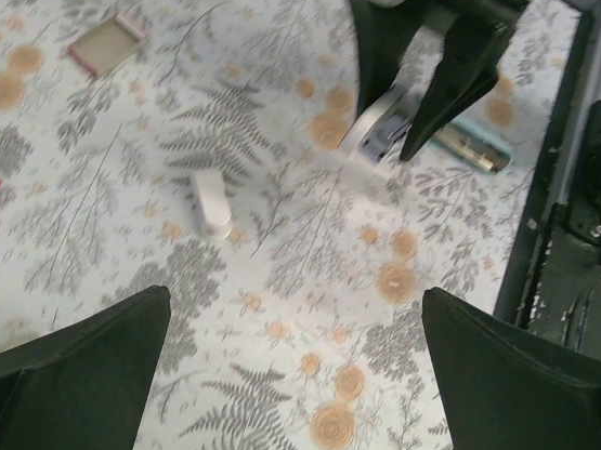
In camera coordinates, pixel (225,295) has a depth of 0.377 meters.
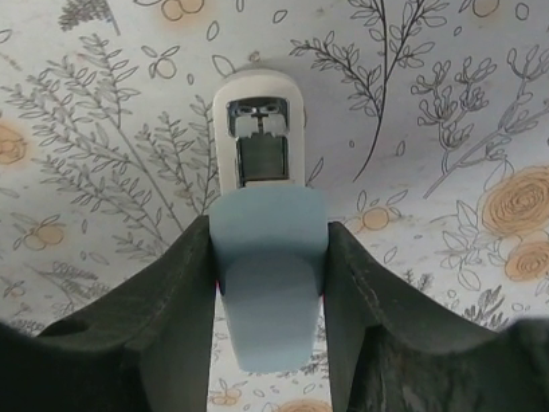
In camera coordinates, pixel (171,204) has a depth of 0.203 meters.
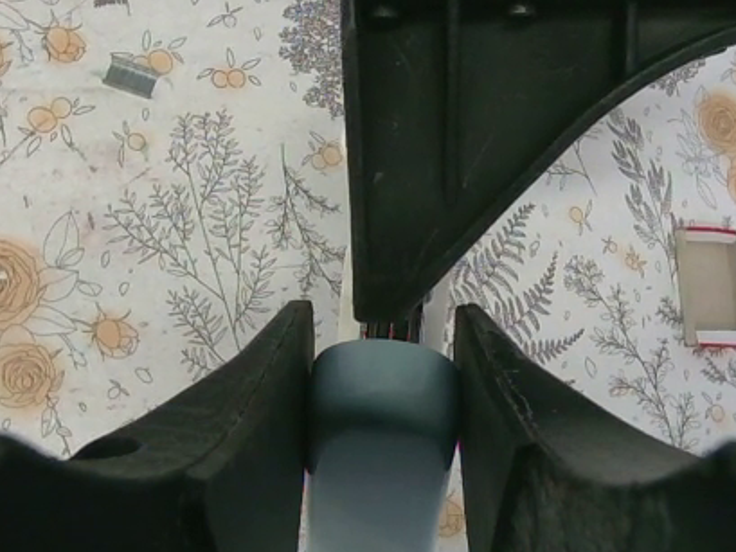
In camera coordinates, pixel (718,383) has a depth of 0.390 meters.
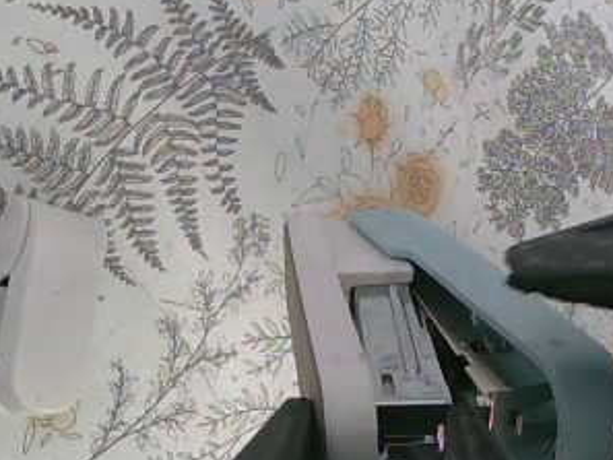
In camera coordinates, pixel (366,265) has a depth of 0.174 meters.
